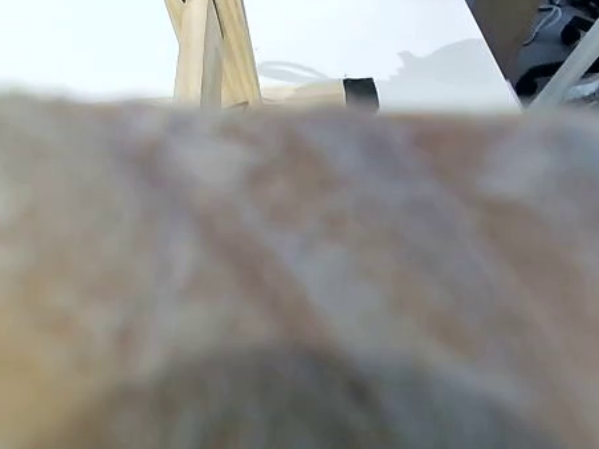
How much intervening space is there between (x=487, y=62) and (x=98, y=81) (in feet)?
1.138

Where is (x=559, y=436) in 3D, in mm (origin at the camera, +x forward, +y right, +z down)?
(63, 40, 33)

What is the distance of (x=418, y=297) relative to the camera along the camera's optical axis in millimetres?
75

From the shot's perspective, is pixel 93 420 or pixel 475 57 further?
pixel 475 57

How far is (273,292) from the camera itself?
0.208 feet

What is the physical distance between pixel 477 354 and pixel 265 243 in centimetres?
4.1

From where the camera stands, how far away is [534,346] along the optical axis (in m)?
0.082

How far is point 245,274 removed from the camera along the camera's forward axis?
6.3cm

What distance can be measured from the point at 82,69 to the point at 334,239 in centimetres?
35.6

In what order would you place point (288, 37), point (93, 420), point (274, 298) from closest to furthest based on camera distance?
point (93, 420) → point (274, 298) → point (288, 37)

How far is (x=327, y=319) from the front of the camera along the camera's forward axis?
6.4 centimetres

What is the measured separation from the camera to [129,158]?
0.074 m

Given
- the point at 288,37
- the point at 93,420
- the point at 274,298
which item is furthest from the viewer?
the point at 288,37

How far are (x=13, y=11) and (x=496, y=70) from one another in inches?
17.60

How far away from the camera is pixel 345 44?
39.5cm

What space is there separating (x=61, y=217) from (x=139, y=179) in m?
0.015

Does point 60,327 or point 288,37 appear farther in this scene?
point 288,37

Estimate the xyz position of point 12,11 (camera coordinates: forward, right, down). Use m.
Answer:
(0.370, -0.266, -0.198)

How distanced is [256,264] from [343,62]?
0.356 metres

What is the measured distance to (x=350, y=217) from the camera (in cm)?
8.6

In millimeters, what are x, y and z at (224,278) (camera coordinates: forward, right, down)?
(62, -12, 9)

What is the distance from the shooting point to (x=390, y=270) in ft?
0.256

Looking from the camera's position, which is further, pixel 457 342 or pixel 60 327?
pixel 457 342
